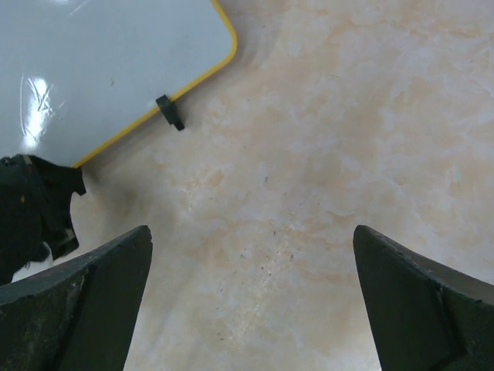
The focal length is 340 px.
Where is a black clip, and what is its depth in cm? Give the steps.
Position in the image: (167, 106)
Endpoints: (160, 96), (182, 129)
Span in pixels = sqrt((182 - 160)^2 + (129 - 96)^2) = 40 px
Real span: about 4.5 cm
Depth = focal length * real span / span in pixels = 340 * 4.5 / 40 = 38.2 cm
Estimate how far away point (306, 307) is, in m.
0.317
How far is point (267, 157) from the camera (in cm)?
35.5
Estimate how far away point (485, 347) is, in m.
0.063
